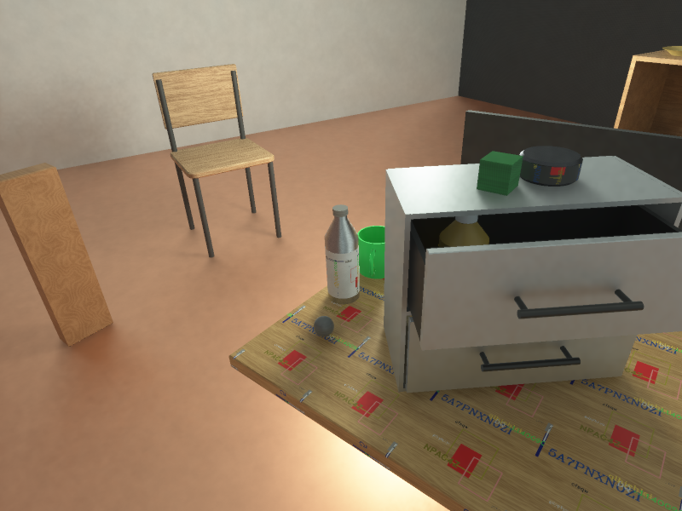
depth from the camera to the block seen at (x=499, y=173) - 62 cm.
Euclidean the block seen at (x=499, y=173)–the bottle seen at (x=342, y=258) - 38 cm.
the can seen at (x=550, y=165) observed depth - 63 cm.
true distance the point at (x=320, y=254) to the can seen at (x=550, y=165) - 176 cm.
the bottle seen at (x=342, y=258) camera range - 91 cm.
